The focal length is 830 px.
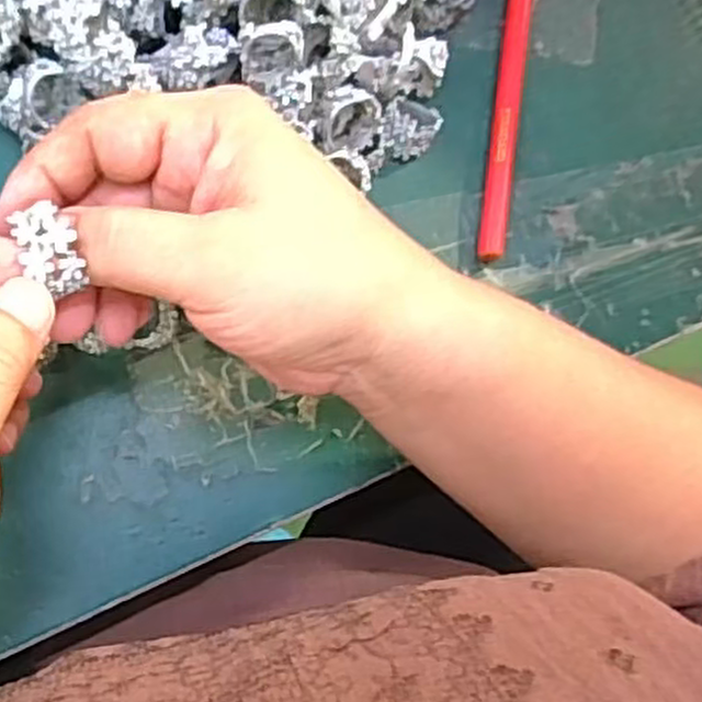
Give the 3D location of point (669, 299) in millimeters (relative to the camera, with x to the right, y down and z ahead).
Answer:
(121, -16, 367)

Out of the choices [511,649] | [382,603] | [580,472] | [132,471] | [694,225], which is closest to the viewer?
[511,649]

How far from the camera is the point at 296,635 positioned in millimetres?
214

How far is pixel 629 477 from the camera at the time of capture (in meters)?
0.27

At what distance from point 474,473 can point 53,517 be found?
149mm

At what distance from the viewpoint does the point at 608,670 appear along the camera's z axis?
0.635 feet

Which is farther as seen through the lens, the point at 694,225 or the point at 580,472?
the point at 694,225

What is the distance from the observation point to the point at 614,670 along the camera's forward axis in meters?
0.19

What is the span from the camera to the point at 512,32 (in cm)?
36.7

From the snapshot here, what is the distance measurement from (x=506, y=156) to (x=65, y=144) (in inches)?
7.24

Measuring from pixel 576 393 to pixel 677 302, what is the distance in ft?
0.42

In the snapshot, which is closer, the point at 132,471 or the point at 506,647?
the point at 506,647

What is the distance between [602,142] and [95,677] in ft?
0.94

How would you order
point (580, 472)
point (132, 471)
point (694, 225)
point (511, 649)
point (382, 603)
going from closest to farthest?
point (511, 649) < point (382, 603) < point (580, 472) < point (132, 471) < point (694, 225)

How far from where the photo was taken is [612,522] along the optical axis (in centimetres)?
27.8

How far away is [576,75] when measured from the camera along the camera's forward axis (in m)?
0.38

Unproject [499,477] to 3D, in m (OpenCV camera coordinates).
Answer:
(0.045, 0.041, 0.272)

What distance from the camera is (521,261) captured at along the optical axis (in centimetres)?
35.4

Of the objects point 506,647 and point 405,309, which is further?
point 405,309

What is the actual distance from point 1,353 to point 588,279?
0.790ft

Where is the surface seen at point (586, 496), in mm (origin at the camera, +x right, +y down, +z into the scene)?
(71, 47, 271)

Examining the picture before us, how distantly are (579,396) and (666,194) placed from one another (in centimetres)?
14.9

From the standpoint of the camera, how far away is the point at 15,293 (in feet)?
0.69
